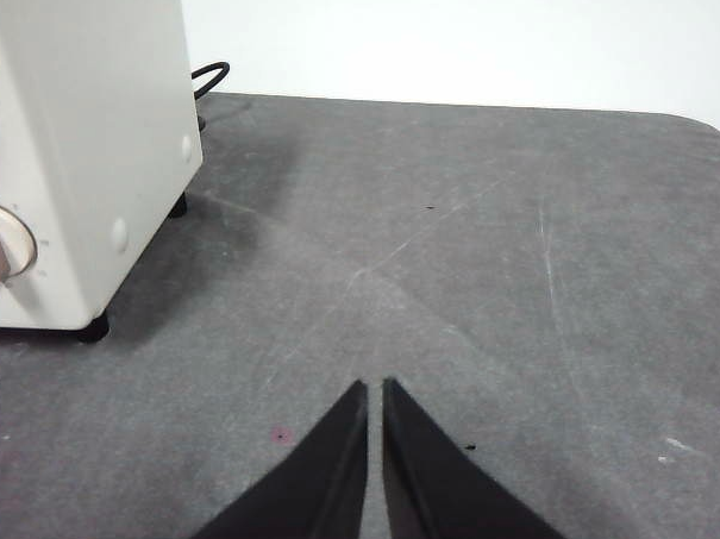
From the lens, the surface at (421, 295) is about 34.6 cm away.
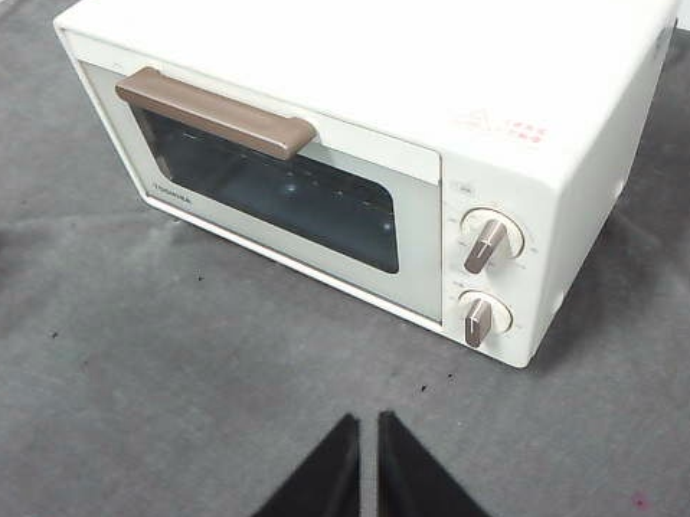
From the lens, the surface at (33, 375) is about 51.6 cm away.
